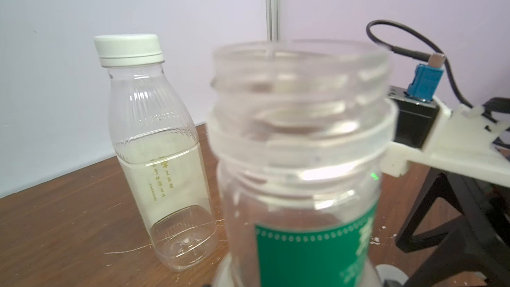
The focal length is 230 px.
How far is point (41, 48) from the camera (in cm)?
35.5
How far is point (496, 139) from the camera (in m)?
0.145
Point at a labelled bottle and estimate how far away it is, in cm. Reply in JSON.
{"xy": [151, 123], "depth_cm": 17.9}
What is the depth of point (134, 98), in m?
0.171
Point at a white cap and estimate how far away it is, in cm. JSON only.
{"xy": [128, 50], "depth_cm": 15.7}
